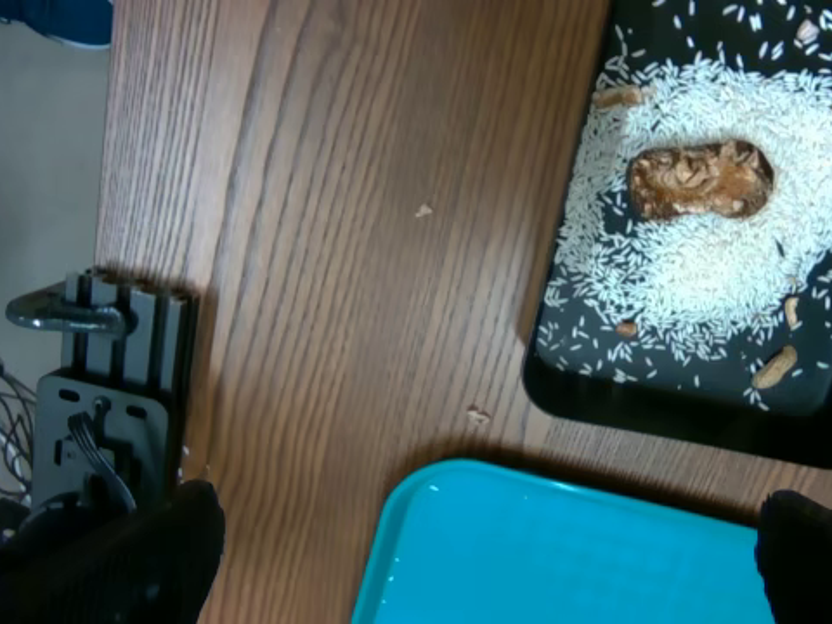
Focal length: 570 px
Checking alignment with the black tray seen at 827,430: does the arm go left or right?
That's right.

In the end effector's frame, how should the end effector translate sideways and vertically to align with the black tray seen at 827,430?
Go 18.4 cm right and 12.0 cm down.

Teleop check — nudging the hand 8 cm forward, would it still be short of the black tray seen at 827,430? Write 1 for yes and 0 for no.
1

